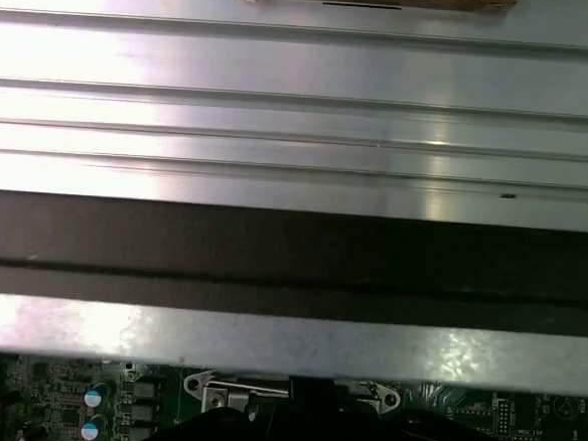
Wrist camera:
**Question:** Distance of the spot at pixel column 210, row 80 from the lens? In cm, please. Reply in plain English.
**Answer:** Around 22.5 cm.

**Question:** How far from the spot at pixel column 210, row 80 is the spot at pixel column 564, row 146? In cm, please. Reply in plain English.
**Answer:** Somewhere around 20.6 cm.

**Question:** the depth at the spot at pixel column 572, row 82? In cm, please. Reply in plain English.
**Answer:** It's about 22.9 cm away.

**Question:** What's the distance to the spot at pixel column 59, row 34 from the camera position? In cm, please. Reply in plain English.
**Answer:** 22.4 cm from the camera.

**Question:** i need the depth for the spot at pixel column 376, row 90
In cm, please. Reply in plain English.
**Answer:** It's roughly 22.7 cm from the lens.

**Question:** Checking: how far is the spot at pixel column 59, row 34 from the spot at pixel column 352, row 133? In cm, please. Reply in plain English.
**Answer:** 17.7 cm or so.

**Question:** how about the spot at pixel column 49, row 16, is it farther than 12 cm from the camera
Reply YES or NO.
**Answer:** YES

**Question:** I want to know how far the spot at pixel column 352, row 133 is from the camera. In cm, please. Reply in plain English.
**Answer:** 22.9 cm.

